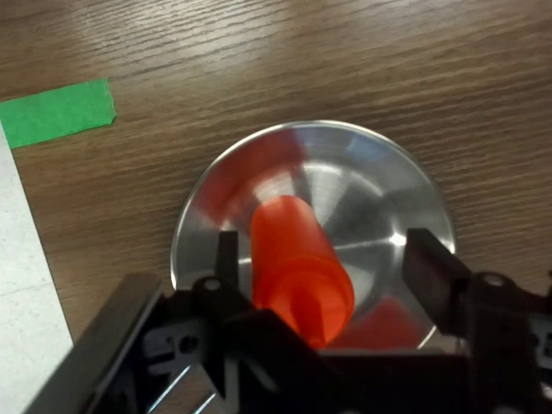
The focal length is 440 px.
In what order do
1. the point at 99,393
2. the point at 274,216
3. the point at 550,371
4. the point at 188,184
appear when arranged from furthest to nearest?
the point at 188,184 → the point at 274,216 → the point at 550,371 → the point at 99,393

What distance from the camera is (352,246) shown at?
243mm

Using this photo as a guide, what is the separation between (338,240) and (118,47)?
15.3cm

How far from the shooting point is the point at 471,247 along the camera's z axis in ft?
0.815

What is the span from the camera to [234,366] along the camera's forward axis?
10.1cm

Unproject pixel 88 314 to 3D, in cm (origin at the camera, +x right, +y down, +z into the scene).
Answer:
(-10.9, 6.2, 24.7)

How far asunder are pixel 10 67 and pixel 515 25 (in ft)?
0.836

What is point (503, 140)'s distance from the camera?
0.237 meters

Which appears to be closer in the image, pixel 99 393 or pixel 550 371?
pixel 99 393

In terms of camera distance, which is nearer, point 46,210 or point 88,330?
point 88,330

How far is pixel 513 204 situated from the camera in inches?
9.63

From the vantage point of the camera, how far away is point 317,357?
8.8 centimetres

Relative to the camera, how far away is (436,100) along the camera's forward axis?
0.230m

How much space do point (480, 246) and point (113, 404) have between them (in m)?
0.221

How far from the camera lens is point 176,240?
0.217 metres

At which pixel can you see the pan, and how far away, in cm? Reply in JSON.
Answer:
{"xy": [374, 172], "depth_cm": 22.7}

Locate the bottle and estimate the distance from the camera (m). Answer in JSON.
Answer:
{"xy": [292, 255], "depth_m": 0.161}

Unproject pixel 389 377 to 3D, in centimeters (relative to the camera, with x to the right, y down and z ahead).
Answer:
(2.3, 3.5, 9.1)

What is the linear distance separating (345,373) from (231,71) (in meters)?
0.174
